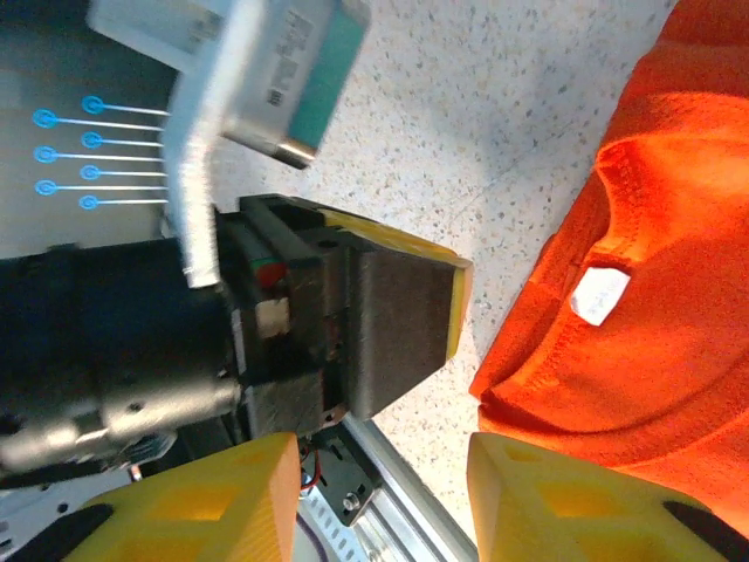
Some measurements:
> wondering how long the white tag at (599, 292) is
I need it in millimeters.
25 millimeters.
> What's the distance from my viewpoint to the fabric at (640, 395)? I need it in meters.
0.192 meters.
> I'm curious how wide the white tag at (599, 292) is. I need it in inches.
0.7 inches.
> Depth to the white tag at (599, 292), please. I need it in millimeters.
197 millimeters.
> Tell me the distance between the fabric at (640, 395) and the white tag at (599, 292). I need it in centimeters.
4.6 centimeters.
